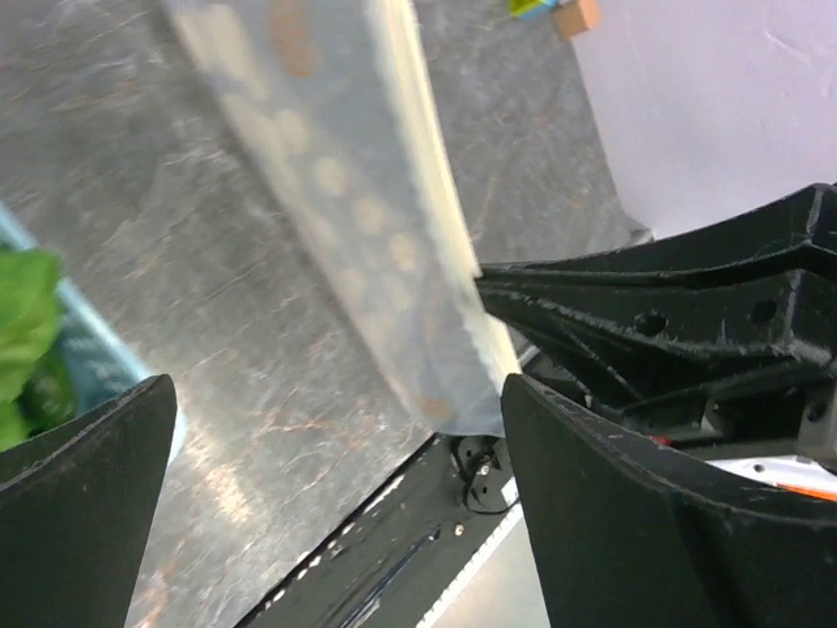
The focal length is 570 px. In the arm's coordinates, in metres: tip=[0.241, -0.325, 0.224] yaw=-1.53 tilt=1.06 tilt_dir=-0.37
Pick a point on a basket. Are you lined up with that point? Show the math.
Basket: pixel (106, 369)
Going straight down, the gripper lands at: (125, 364)
Gap right in the image ≈ -0.023 m
Gap up in the image ≈ 0.000 m
Image right, in the arm's axes = (cos(yaw), sin(yaw)) = (cos(-1.53), sin(-1.53)) = (0.041, -0.999)
Image up, in the arm's axes = (-sin(yaw), cos(yaw)) = (0.999, 0.041)
Move = gap right × image right + gap up × image up = -0.023 × (0.041, -0.999) + 0.000 × (0.999, 0.041) = (-0.001, 0.023) m
New position = tip + move = (0.241, -0.325) + (-0.001, 0.023) = (0.240, -0.302) m
Distance to move = √((-0.001)² + 0.023²) = 0.023 m
Lined up (within 0.02 m)? 0.023 ≥ 0.02, so no
